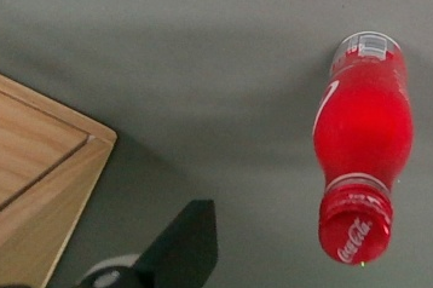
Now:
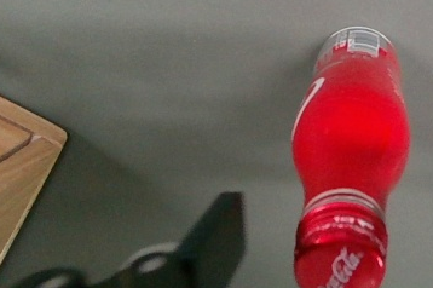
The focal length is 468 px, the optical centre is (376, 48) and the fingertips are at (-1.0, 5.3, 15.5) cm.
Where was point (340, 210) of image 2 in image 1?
[353, 189]
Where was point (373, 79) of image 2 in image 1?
[380, 80]
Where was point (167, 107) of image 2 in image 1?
[202, 107]
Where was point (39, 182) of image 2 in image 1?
[95, 176]
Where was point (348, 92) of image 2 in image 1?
[359, 93]
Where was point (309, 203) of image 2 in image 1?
[329, 185]
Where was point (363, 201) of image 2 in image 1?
[372, 182]
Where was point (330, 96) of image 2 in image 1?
[344, 96]
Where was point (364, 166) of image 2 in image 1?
[373, 154]
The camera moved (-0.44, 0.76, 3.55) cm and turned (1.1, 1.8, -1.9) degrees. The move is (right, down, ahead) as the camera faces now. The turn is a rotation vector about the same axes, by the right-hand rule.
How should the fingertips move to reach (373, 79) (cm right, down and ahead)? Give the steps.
Match in image 1: (380, 80)
Lens distortion: small
Without the rotation = (380, 80) rotated by (-1.1, -1.8, 1.9) degrees = (364, 89)
Shift in y = 89 - 79 = 10 px
Pixels from centre = 89 - 48 = 41 px
Depth = (focal length × move down - pixels from centre × move ahead) / shift = (468 × 0.76 - 41 × 3.55) / 10 = (355.68 - 145.55) / 10 = 210.13 / 10 = 21.0 cm
Right of the camera = (x - centre x) × depth / focal length = (373 - 376) × 21.0 / 468 = -0.1 cm
Down from the camera = (y - centre y) × depth / focal length = (79 - 48) × 21.0 / 468 = 1.4 cm
From the fingertips = (right, down, depth) - fingertips = (-0.1, 1.4, 21.0) - (-1.0, 5.3, 15.5) = (0.9, -3.9, 5.5) cm
Would closing now pinch that exact spot? no
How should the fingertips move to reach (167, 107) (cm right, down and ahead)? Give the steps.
Match in image 1: (202, 107)
Lens distortion: small
Without the rotation = (202, 107) rotated by (-1.1, -1.8, 1.9) degrees = (183, 111)
Shift in x = 183 - 167 = 16 px
Pixels from centre = 183 - 376 = -193 px
Depth = (focal length × move right - pixels from centre × move ahead) / shift = (468 × (-0.44) - (-193) × 3.55) / 16 = (-205.92 - (-685.15)) / 16 = 479.23 / 16 = 30.0 cm
Right of the camera ≈ -13.5 cm
Down from the camera ≈ 3.7 cm
From the fingertips = (right, down, depth) - fingertips = (-13.5, 3.7, 30.0) - (-1.0, 5.3, 15.5) = (-12.5, -1.6, 14.5) cm
Would closing now pinch that exact spot? no
